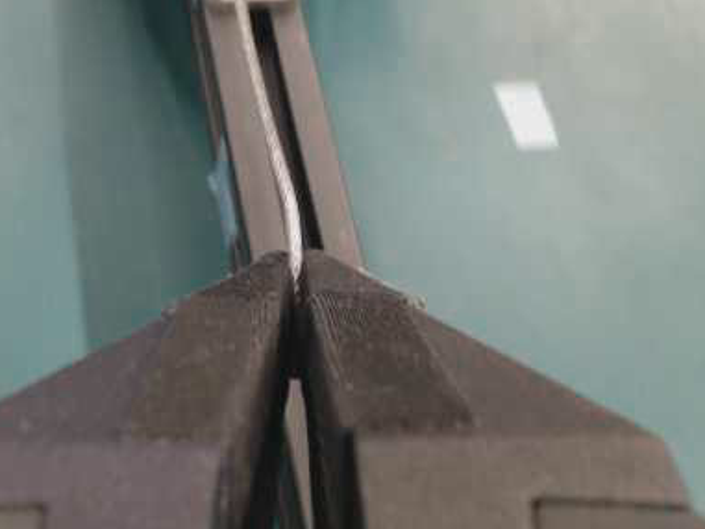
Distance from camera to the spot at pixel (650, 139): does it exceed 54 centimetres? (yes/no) no
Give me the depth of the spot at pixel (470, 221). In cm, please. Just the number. 26
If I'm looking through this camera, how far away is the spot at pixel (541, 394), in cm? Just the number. 8
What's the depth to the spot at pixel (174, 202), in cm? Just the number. 24
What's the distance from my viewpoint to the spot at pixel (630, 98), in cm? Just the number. 29
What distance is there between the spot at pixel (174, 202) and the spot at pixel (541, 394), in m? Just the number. 0.18
